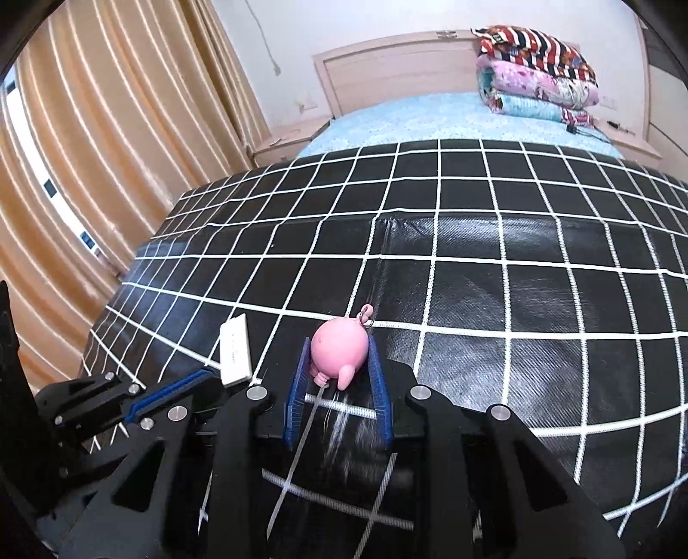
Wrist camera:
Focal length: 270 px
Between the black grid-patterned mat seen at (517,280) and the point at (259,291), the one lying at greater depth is the point at (259,291).
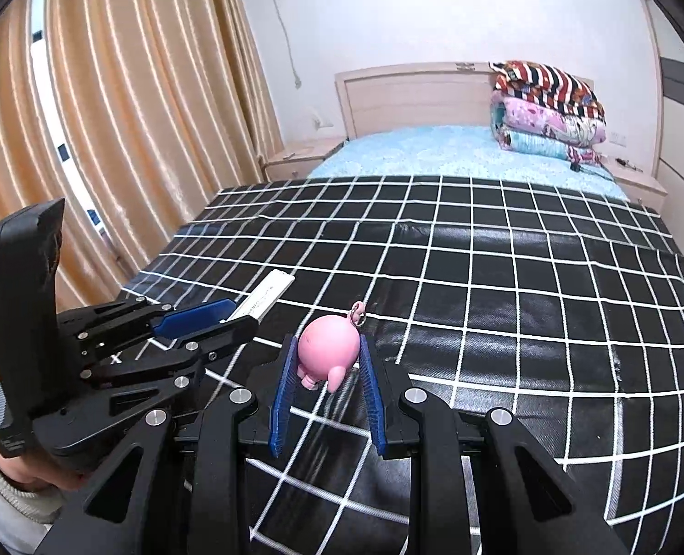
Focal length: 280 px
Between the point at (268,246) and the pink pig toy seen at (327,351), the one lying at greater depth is the point at (268,246).
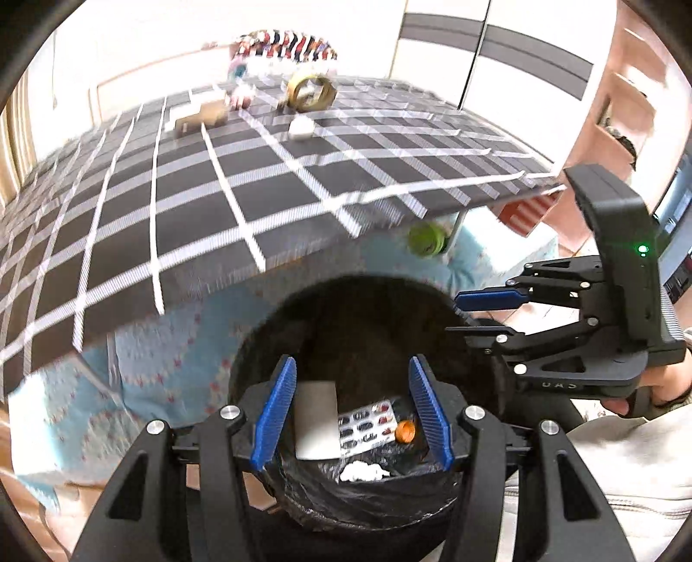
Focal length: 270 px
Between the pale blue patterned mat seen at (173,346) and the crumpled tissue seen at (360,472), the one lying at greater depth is the pale blue patterned mat.
